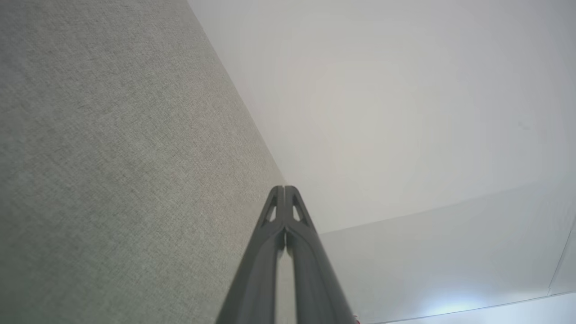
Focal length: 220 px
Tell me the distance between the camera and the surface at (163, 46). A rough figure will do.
25 centimeters
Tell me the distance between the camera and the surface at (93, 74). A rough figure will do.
16 centimeters
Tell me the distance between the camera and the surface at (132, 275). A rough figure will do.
14 centimeters
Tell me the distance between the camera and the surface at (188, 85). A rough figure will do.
27 centimeters
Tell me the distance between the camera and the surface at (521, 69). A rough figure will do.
41 centimeters
